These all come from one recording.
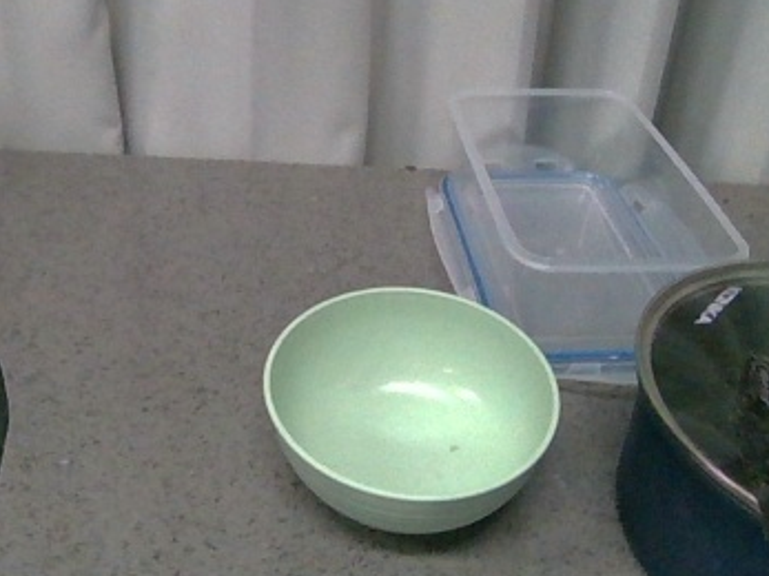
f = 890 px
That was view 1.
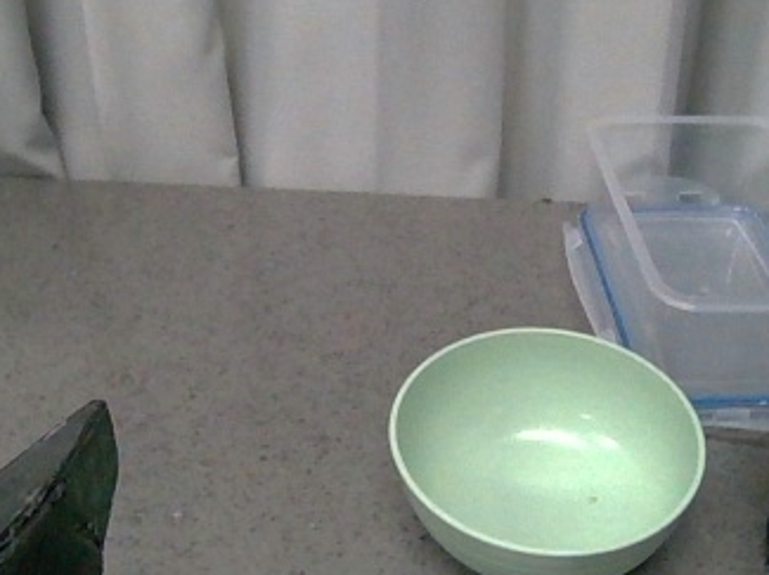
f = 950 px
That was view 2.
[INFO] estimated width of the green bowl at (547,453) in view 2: 0.13 m
